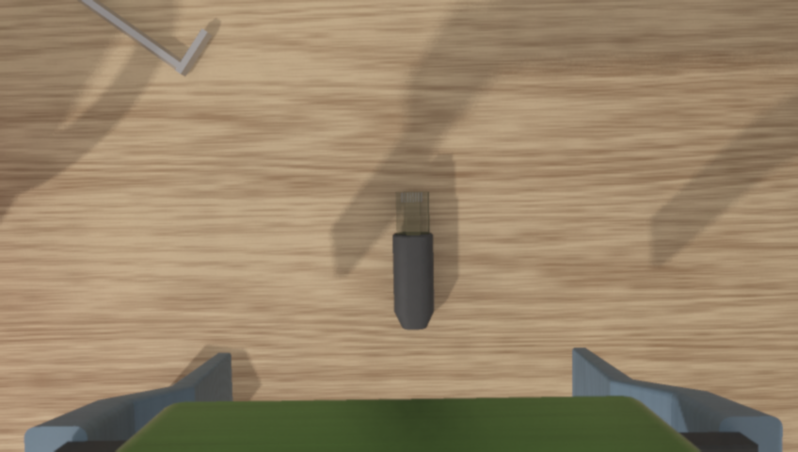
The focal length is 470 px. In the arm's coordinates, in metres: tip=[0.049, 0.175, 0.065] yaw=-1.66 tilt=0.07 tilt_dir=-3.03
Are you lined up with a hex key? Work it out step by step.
Hex key: pixel (149, 41)
Where the gripper would land: (400, 342)
Error right in the image ≈ -0.085 m
Error up in the image ≈ 0.111 m
Image right, in the arm's axes = (cos(yaw), sin(yaw)) = (cos(-1.66), sin(-1.66)) = (-0.089, -0.996)
Image up, in the arm's axes = (-sin(yaw), cos(yaw)) = (0.996, -0.089)
Move = error right × image right + error up × image up = -0.085 × (-0.089, -0.996) + 0.111 × (0.996, -0.089) = (0.118, 0.075) m
Goal = tip + move = (0.049, 0.175) + (0.118, 0.075) = (0.167, 0.250) m
Distance to move = √(0.118² + 0.075²) = 0.140 m
Lined up (within 0.02 m)? 0.140 ≥ 0.02, so no
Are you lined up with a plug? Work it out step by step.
Plug: pixel (413, 261)
Where the gripper would land: (400, 342)
Error right in the image ≈ 0.005 m
Error up in the image ≈ 0.034 m
Image right, in the arm's axes = (cos(yaw), sin(yaw)) = (cos(-1.66), sin(-1.66)) = (-0.089, -0.996)
Image up, in the arm's axes = (-sin(yaw), cos(yaw)) = (0.996, -0.089)
Move = error right × image right + error up × image up = 0.005 × (-0.089, -0.996) + 0.034 × (0.996, -0.089) = (0.033, -0.008) m
Goal = tip + move = (0.049, 0.175) + (0.033, -0.008) = (0.082, 0.167) m
Distance to move = √(0.033² + (-0.008)²) = 0.034 m
Lined up (within 0.02 m)? 0.034 ≥ 0.02, so no
